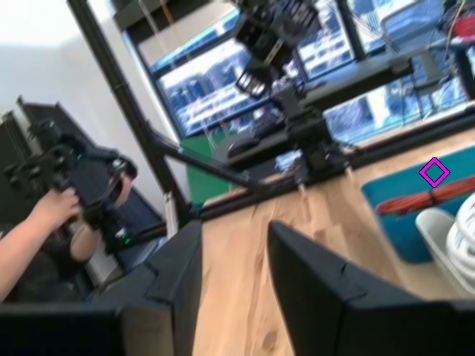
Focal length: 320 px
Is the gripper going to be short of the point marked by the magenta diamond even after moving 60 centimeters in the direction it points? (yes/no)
No.
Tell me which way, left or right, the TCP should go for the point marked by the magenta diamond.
Right.
